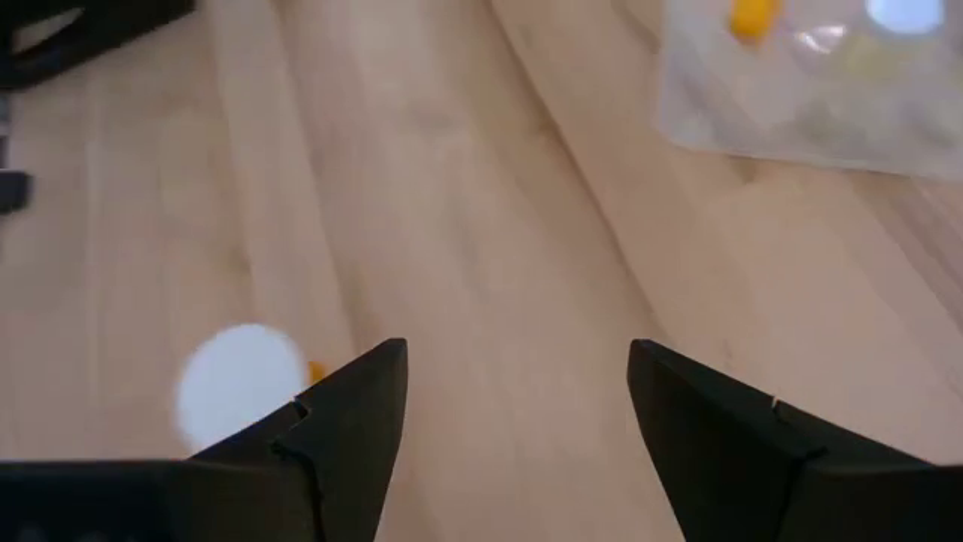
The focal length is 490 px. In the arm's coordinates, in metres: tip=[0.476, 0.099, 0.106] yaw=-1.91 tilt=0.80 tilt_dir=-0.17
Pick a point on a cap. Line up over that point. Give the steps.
Cap: at (238, 383)
Spot straight below the gripper: (545, 428)
Gap right in the image ≈ -0.107 m
Gap up in the image ≈ 0.008 m
Image right, in the arm's axes = (cos(yaw), sin(yaw)) = (cos(-1.91), sin(-1.91)) = (-0.333, -0.943)
Image up, in the arm's axes = (-sin(yaw), cos(yaw)) = (0.943, -0.333)
Move = gap right * image right + gap up * image up = -0.107 * (-0.333, -0.943) + 0.008 * (0.943, -0.333) = (0.043, 0.098) m
Target = tip + move = (0.476, 0.099) + (0.043, 0.098) = (0.519, 0.197) m
Distance to move = sqrt(0.043^2 + 0.098^2) = 0.107 m
Lined up before moving (within 0.02 m)? 0.107 >= 0.02, so no
